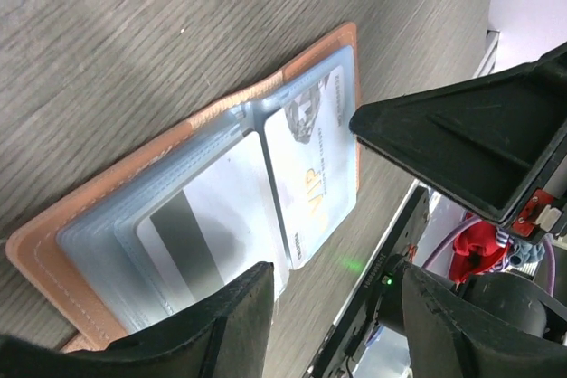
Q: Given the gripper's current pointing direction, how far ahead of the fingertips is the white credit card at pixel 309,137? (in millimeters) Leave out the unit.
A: 49
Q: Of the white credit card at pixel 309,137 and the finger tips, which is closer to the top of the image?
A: The white credit card at pixel 309,137
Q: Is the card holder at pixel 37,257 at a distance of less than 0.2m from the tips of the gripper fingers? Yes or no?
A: Yes
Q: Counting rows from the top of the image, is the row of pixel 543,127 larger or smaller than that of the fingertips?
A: Smaller
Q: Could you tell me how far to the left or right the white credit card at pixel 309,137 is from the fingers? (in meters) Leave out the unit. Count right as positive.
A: -0.011
